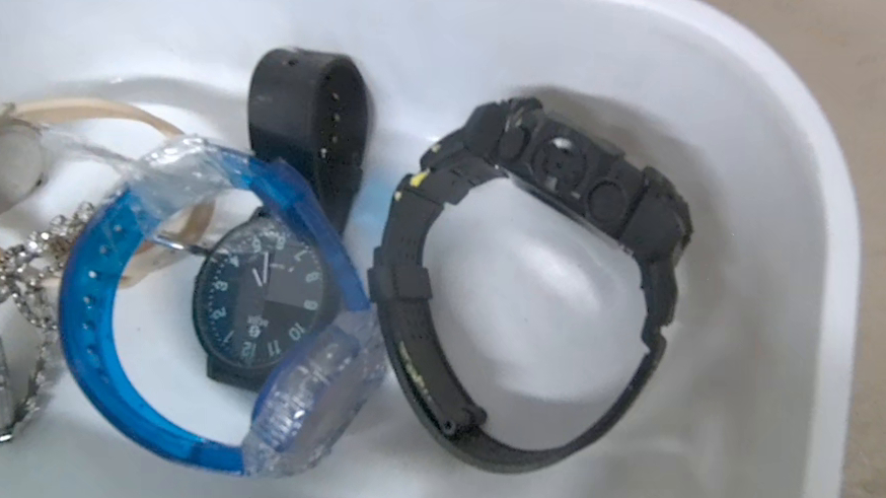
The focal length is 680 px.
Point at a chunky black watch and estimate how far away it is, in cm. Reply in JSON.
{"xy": [520, 142], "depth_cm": 15.1}
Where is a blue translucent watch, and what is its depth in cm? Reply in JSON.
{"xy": [330, 370], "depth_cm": 15.5}
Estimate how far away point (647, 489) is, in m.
0.172
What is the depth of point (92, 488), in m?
0.187
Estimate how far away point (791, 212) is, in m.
0.137
